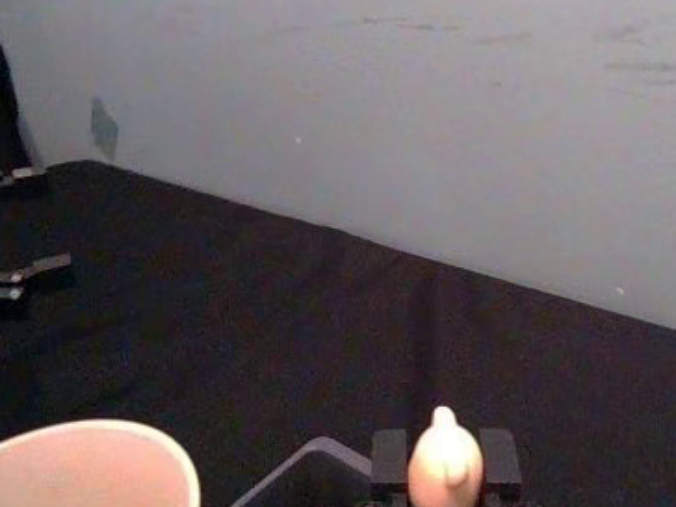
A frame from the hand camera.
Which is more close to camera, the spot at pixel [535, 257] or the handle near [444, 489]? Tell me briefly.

The handle near [444, 489] is closer to the camera.

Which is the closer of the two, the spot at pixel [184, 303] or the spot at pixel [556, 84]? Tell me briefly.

The spot at pixel [556, 84] is closer.

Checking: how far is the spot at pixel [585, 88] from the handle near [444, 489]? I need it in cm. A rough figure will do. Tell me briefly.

Looks like 32 cm.

